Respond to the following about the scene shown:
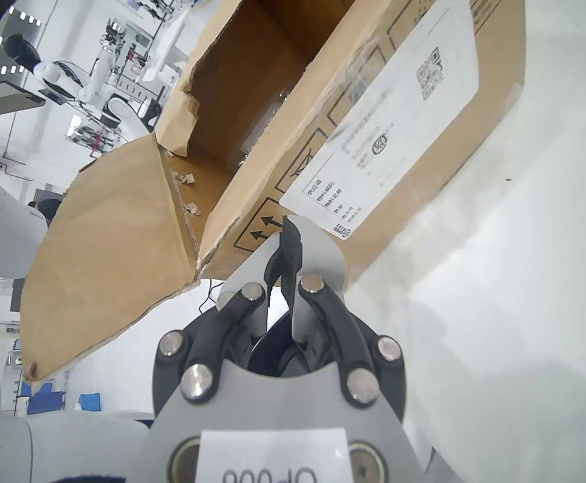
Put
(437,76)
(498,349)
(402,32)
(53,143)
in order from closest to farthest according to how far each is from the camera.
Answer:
1. (402,32)
2. (437,76)
3. (498,349)
4. (53,143)

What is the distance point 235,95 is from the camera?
1.041 ft

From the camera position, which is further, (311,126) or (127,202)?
(127,202)

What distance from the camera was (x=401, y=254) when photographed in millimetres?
198

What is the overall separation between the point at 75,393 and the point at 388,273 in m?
5.594

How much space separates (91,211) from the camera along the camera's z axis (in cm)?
17.5

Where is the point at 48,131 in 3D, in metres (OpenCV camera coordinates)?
(-5.525, -2.419, 4.777)

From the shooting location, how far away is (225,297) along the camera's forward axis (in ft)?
0.281

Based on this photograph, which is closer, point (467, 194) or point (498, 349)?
point (498, 349)

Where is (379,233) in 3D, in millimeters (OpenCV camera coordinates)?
(84, 1, 189)

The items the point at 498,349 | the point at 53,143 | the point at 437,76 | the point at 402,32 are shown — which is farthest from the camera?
the point at 53,143

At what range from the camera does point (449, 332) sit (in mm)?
160

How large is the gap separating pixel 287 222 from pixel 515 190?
0.589 ft

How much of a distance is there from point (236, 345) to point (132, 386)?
9.134ft

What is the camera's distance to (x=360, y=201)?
0.501 feet

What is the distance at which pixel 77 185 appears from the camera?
0.229 meters

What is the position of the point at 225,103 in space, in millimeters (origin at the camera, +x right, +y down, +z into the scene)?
(-84, -192, 318)

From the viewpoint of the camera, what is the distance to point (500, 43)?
0.375ft

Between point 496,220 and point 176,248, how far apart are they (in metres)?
0.230

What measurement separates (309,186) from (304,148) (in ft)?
0.076

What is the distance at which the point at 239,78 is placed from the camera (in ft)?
1.008

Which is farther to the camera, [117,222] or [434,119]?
[117,222]

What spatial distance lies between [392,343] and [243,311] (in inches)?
2.06
